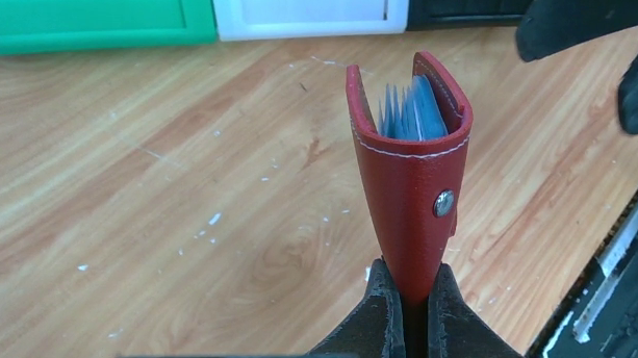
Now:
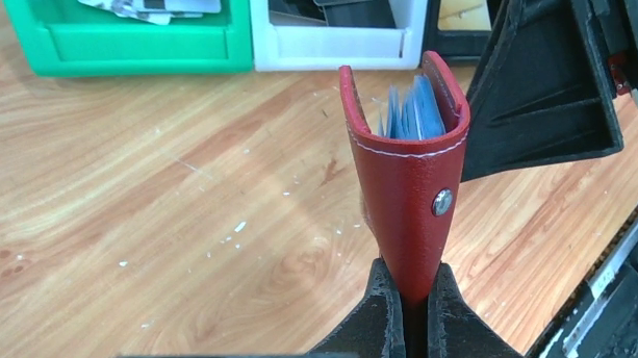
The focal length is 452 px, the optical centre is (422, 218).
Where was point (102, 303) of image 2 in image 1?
[62, 313]
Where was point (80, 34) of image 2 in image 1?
[2, 2]
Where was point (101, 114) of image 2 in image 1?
[45, 98]
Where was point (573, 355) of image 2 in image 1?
[585, 338]
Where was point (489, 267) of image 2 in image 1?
[492, 250]
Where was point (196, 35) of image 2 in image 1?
[146, 1]
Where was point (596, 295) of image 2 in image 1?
[607, 272]
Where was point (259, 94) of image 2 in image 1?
[228, 68]
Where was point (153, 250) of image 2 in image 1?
[117, 250]
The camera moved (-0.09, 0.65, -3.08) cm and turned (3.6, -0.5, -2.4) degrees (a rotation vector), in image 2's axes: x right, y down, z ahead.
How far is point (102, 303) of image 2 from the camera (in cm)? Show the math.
Same point in image 1: (62, 313)
Lens distortion: too large to triangulate
Depth ≈ 26.1 cm
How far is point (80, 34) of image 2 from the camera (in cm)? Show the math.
Same point in image 1: (2, 2)
Lens distortion: small
Without the rotation = (2, 2) rotated by (-3.6, 0.5, 2.4) degrees = (29, 21)
Shift in x = 29 - 80 = -51 px
Pixels from centre = 29 - 422 = -393 px
Depth = (focal length · move right - pixels from centre · move ahead) / shift = (452 · (-0.09) - (-393) · (-3.08)) / (-51) = (-40.68 - 1210.44) / (-51) = -1251.12 / (-51) = 24.5 cm
